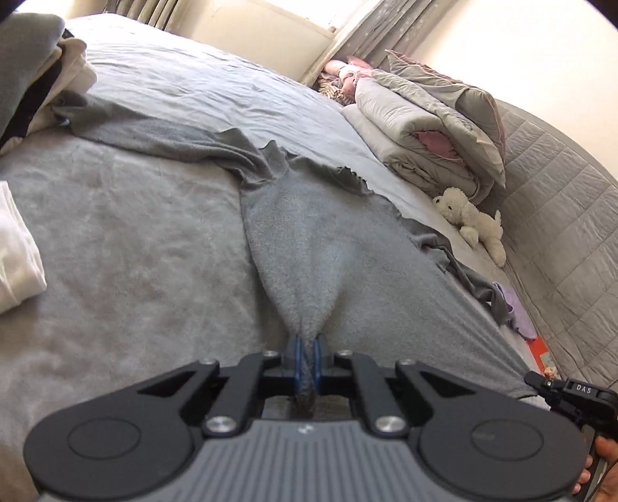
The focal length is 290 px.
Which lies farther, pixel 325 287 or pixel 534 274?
pixel 534 274

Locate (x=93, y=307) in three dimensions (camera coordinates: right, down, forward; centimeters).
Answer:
(-13.6, 2.3, 14.9)

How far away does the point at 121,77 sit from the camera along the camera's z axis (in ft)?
1.262

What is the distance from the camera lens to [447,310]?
373mm

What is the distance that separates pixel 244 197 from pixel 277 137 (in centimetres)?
28.4

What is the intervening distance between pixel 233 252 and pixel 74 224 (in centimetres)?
14.3

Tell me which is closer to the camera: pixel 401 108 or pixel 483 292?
pixel 483 292

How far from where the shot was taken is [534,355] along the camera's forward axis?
1.824 feet

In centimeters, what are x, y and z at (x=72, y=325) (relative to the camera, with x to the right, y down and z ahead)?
(-14.2, 3.3, 13.2)

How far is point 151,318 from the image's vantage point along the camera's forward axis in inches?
6.65

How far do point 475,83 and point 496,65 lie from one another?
22.1cm

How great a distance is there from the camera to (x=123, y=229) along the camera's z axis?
0.651 ft

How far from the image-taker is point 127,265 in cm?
18.2

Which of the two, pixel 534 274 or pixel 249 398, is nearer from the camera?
pixel 249 398

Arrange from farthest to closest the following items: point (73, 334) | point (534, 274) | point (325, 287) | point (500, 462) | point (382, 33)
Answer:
point (382, 33)
point (534, 274)
point (325, 287)
point (73, 334)
point (500, 462)

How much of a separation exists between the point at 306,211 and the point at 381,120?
0.774 m

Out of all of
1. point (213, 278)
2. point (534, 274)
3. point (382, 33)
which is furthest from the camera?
point (382, 33)

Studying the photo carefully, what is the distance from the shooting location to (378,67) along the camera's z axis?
6.834 feet

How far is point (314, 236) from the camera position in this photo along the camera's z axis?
12.91 inches

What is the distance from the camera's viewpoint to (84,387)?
115 mm

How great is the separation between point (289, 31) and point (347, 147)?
200.9cm

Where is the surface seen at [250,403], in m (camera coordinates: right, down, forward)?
(-0.014, 0.035, 0.070)

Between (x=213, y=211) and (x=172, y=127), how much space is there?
189mm
